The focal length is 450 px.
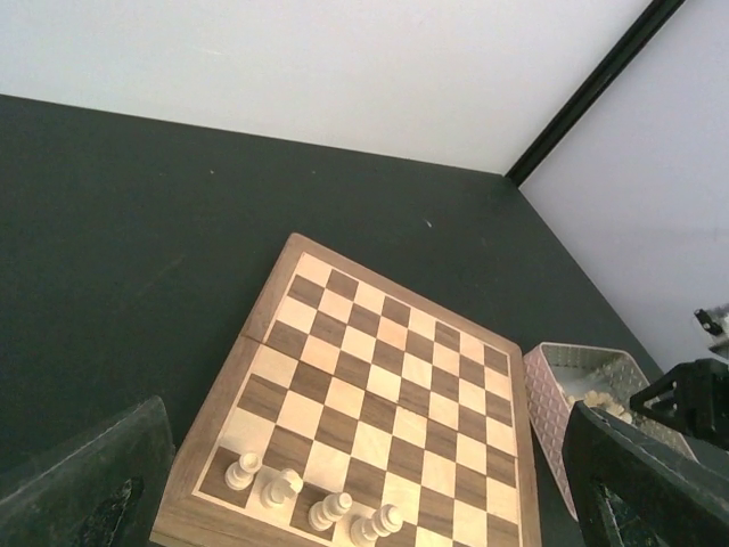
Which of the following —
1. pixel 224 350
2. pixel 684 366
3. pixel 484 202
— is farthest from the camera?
pixel 484 202

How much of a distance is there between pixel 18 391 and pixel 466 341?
0.375m

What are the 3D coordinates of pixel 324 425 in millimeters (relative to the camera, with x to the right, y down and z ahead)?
(-31, 110, 330)

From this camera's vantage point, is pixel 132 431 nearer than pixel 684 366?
Yes

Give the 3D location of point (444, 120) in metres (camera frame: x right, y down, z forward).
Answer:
(0.130, -0.260, 0.740)

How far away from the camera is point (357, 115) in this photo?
2.173 feet

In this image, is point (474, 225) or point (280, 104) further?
point (474, 225)

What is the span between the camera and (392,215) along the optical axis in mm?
600

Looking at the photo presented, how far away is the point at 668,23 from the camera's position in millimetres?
706

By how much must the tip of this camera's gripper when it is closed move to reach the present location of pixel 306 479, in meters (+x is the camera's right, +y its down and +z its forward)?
(-0.041, 0.103, 0.204)

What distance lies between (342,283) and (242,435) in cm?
18.2

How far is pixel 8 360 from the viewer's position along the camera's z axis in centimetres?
28.5

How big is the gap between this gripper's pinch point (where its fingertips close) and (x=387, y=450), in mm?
266

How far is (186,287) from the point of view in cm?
38.0

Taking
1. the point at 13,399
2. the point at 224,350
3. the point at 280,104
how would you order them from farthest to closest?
the point at 280,104 → the point at 224,350 → the point at 13,399

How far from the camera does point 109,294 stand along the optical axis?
34.5 cm

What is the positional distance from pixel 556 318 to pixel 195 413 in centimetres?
49.6

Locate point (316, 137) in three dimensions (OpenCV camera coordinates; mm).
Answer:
(-75, -208, 666)

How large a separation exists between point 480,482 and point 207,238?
1.064ft

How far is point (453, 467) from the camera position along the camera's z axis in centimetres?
35.9

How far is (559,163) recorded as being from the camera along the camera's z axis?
0.864m

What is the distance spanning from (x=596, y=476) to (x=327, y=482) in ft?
0.836

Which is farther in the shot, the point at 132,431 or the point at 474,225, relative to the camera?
the point at 474,225

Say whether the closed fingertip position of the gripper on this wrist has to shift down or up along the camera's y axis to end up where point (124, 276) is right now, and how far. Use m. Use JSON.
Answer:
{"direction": "up", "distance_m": 0.034}

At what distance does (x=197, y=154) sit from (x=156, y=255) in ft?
0.539

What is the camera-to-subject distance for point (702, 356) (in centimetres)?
67.8

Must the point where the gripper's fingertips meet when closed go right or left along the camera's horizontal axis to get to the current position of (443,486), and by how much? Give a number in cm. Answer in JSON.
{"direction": "right", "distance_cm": 5.9}
